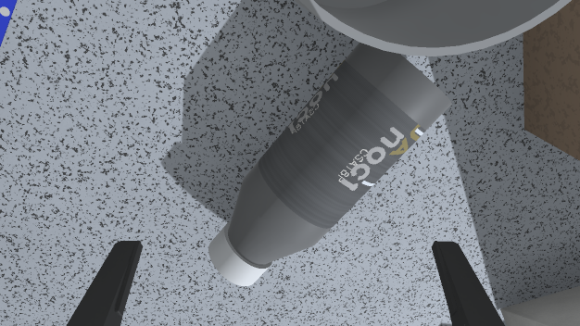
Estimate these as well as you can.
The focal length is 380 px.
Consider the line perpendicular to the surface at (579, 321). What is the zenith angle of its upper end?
50 deg
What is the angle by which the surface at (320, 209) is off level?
7 deg
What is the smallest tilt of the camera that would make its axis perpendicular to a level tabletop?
27 deg
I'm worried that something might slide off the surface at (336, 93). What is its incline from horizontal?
65 deg
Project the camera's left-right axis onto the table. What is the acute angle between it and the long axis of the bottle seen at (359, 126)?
51 deg
